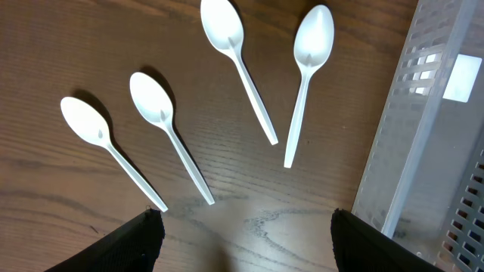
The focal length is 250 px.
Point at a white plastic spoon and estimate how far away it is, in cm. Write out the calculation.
Location: (86, 122)
Edge pixels: (62, 98), (154, 190)
Apparent size = √((154 - 62)² + (190 - 98)²) = 130 px
Actual size ≈ 14.2 cm
Distance = focal length × actual size / apparent size = 250 × 14.2 / 130 = 27.3 cm
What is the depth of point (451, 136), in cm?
26.1
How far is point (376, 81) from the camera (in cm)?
25.7
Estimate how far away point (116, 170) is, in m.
0.29
